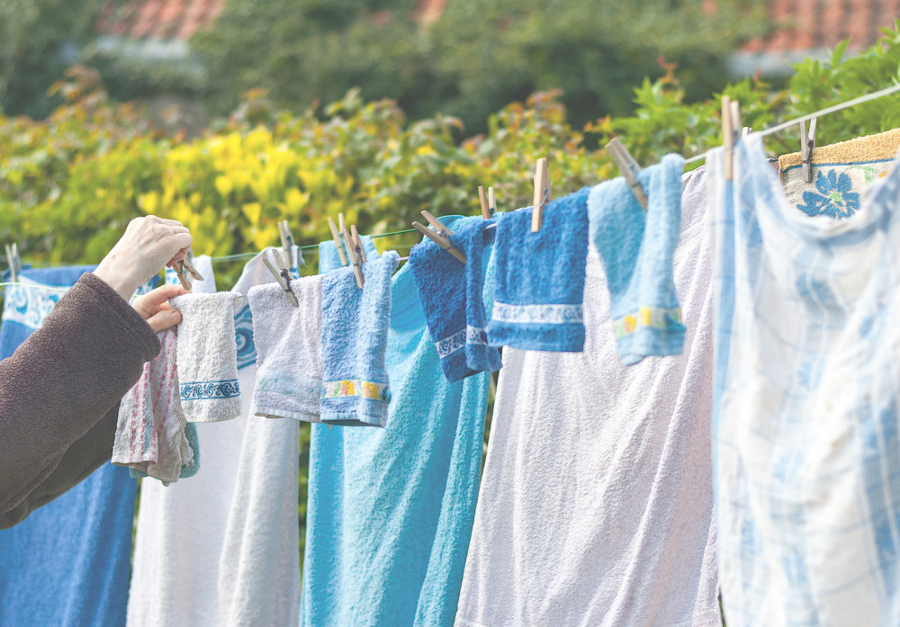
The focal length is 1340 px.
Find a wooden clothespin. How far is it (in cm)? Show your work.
Position in the image: (540, 193)
Edges: (535, 232), (544, 156)
Span in pixels = √((544 - 535)² + (232 - 156)²) = 77 px
Actual span ≈ 7.1 cm
Distance from the camera = focal length · actual span / span in pixels = 1340 · 7.1 / 77 = 123.6 cm
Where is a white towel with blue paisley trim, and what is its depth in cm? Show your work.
Position in the image: (208, 356)
Edges: (205, 294), (211, 421)
Span in pixels = √((211 - 205)² + (421 - 294)²) = 127 px
Actual span ≈ 14.0 cm
Distance from the camera = focal length · actual span / span in pixels = 1340 · 14.0 / 127 = 147.7 cm
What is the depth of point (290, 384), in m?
1.453
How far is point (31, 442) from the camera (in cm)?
135.0
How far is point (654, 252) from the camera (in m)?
1.137
